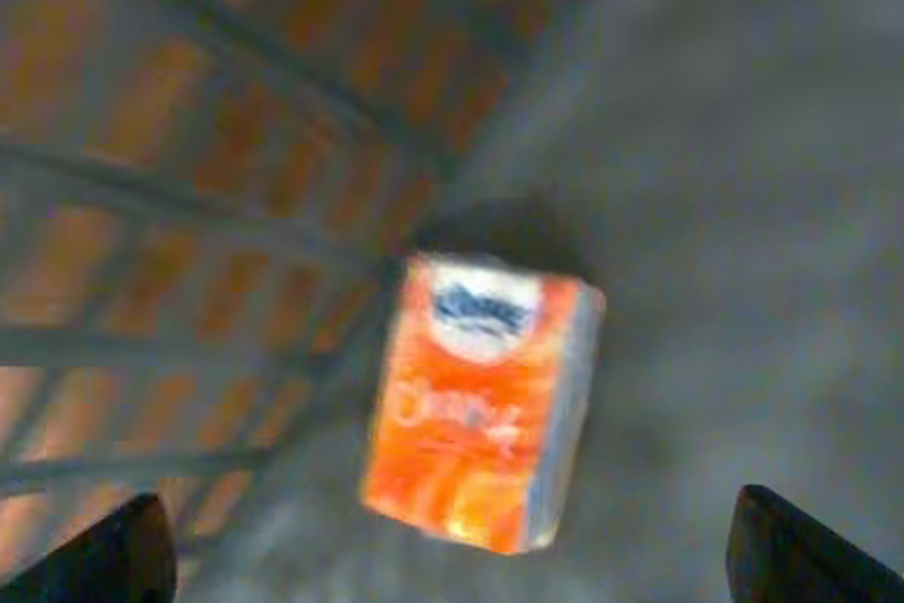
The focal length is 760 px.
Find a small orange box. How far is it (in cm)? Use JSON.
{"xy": [487, 367], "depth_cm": 20.4}
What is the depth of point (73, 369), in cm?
16.0
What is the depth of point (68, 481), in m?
0.18
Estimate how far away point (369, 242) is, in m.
0.21
